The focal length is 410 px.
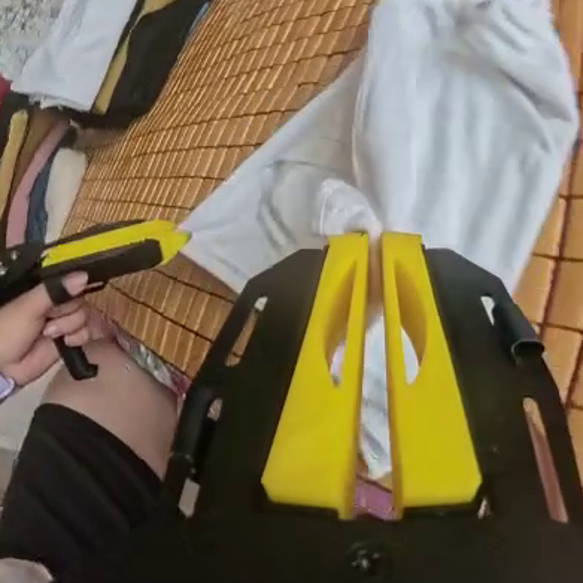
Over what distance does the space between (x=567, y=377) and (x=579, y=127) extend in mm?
159

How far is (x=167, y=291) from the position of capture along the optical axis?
1.502 ft

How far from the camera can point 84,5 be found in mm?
605

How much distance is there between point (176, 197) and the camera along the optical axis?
20.16 inches

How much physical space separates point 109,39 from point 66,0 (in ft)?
0.667

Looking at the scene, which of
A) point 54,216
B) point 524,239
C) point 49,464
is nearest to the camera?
point 524,239

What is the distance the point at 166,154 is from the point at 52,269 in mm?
362

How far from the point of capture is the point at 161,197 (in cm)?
54.2

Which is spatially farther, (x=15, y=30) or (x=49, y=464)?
(x=15, y=30)

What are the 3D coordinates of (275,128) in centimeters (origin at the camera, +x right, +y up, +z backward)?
(-2.1, 17.0, -41.9)

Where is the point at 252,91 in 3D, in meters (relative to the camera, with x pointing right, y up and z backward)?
(-0.055, 0.245, -0.481)

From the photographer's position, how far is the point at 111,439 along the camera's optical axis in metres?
0.454

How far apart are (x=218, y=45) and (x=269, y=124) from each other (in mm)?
310

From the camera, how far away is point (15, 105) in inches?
27.01

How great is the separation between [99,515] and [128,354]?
0.749ft

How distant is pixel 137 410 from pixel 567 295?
482mm

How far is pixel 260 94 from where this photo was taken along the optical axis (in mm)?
465

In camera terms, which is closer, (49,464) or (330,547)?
(330,547)

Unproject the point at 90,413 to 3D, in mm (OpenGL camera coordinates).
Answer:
(-245, -150, -475)

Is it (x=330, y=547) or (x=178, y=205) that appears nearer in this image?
(x=330, y=547)

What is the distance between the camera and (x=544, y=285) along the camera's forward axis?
0.675ft

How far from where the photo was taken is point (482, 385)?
0.231 feet

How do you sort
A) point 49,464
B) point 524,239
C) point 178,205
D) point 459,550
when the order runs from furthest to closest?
point 178,205, point 49,464, point 524,239, point 459,550
